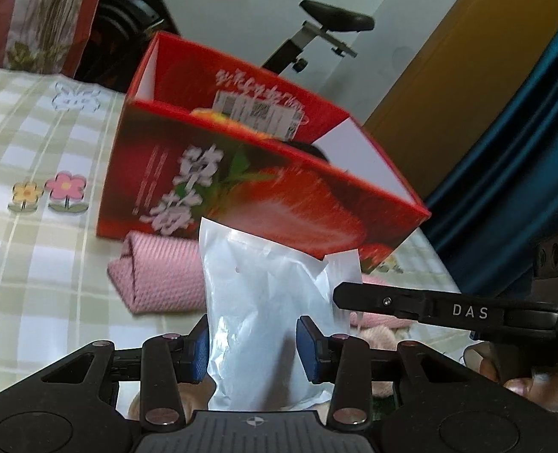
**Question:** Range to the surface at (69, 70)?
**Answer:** 28.7 in

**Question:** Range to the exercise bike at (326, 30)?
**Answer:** 35.1 in

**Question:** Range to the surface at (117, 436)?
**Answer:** 1.8 in

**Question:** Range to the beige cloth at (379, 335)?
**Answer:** 11.5 in

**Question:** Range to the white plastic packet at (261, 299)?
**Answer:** 6.2 in

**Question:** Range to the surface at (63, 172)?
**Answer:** 10.1 in

